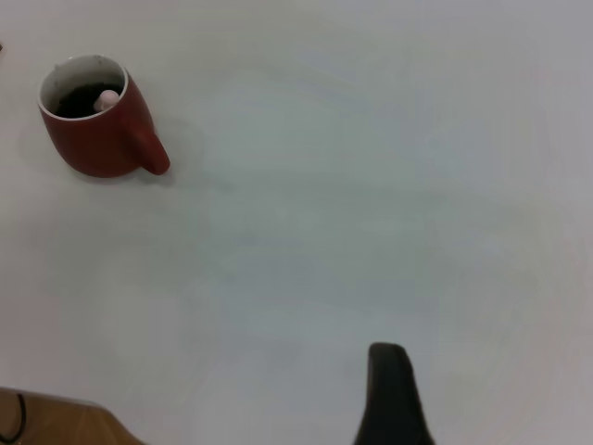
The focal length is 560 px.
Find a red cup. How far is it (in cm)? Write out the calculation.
Pixel: (97, 131)
Edge pixels: (71, 59), (121, 175)
Apparent span = sqrt((121 - 71)^2 + (175 - 59)^2) = 126 px
True span: about 12.0 cm
Distance from the camera = focal length * true span / apparent span = 560 * 12.0 / 126 = 53.3 cm
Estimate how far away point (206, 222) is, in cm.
54.9
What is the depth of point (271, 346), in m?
0.489
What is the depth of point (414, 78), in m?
0.640
